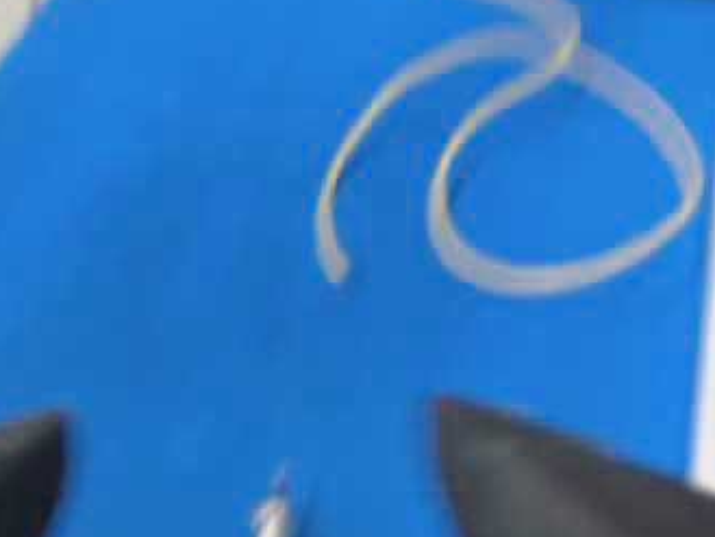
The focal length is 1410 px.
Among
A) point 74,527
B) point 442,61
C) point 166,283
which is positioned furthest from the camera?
point 442,61

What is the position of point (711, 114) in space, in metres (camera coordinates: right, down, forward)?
(0.128, -0.055, 0.526)

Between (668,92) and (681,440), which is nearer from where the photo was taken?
(681,440)

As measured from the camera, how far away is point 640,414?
0.435 metres

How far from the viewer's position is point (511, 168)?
1.680 feet

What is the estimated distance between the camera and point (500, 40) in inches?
22.23

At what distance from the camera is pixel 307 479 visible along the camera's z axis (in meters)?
0.421

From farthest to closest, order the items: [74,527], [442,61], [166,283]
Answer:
[442,61] > [166,283] > [74,527]

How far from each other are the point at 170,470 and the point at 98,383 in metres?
0.044

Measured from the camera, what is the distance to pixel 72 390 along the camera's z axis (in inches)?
17.52

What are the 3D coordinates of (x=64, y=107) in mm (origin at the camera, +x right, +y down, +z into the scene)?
(-114, -62, 547)

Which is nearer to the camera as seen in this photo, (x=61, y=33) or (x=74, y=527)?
(x=74, y=527)

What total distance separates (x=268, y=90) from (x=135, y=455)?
0.178 m

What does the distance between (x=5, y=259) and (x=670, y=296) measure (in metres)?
0.226

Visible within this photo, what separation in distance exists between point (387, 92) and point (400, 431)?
0.156 metres

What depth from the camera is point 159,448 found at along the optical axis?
43.0 cm

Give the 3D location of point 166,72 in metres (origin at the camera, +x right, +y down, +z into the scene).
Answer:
(-0.076, -0.077, 0.561)

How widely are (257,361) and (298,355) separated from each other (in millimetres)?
14

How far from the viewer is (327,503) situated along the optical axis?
1.358 ft

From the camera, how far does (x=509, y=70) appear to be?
55.4 centimetres

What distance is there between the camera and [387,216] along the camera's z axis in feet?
1.640

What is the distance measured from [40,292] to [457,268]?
0.141 m

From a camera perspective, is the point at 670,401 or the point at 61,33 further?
the point at 61,33
